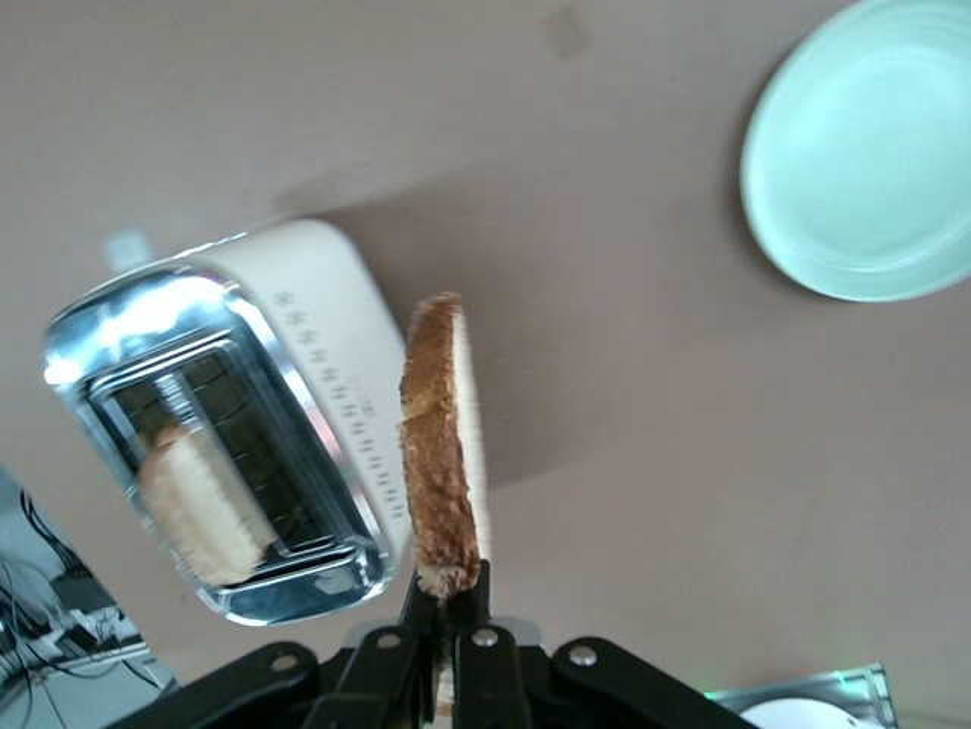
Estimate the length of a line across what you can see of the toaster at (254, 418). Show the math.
Physical size ≈ 24.4 cm
Edge pixels: (171, 256), (351, 606)
Apparent size = √((351 − 171)² + (606 − 256)²) = 394 px
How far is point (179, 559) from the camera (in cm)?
33.7
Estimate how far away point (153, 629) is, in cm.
68.3
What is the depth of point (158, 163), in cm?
47.4
